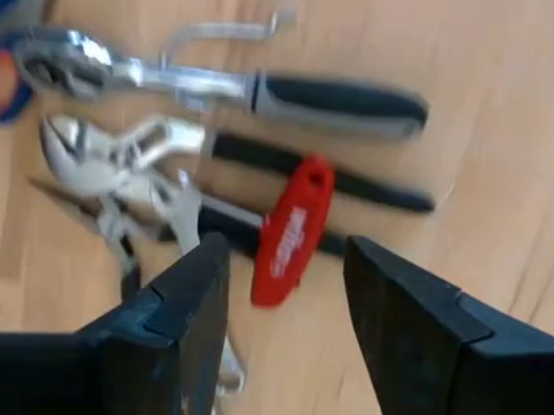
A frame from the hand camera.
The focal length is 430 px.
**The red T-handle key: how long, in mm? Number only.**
77

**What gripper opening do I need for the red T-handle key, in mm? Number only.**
26

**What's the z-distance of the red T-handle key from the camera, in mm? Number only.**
197

